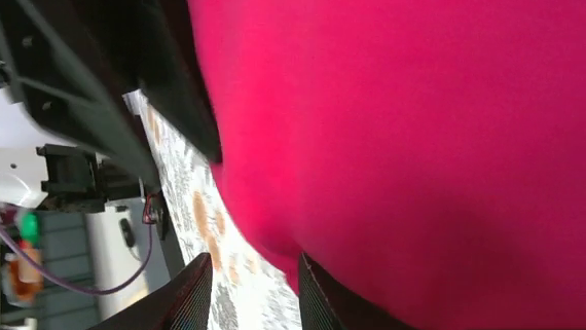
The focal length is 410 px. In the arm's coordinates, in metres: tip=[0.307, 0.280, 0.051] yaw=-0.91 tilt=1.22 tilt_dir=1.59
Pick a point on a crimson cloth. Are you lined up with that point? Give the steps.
Crimson cloth: at (398, 98)
Spot straight below the gripper: (288, 254)
Gap right in the image ≈ 0.043 m
Gap up in the image ≈ 0.058 m
Image right, in the arm's axes = (cos(yaw), sin(yaw)) = (cos(-0.91), sin(-0.91)) = (0.614, -0.790)
Image up, in the arm's axes = (-sin(yaw), cos(yaw)) = (0.790, 0.614)
Move = gap right * image right + gap up * image up = 0.043 * (0.614, -0.790) + 0.058 * (0.790, 0.614) = (0.072, 0.002) m
Goal = tip + move = (0.307, 0.280) + (0.072, 0.002) = (0.379, 0.282) m
Length of the move = sqrt(0.072^2 + 0.002^2) = 0.072 m
Lined up (within 0.02 m)? 0.072 >= 0.02, so no
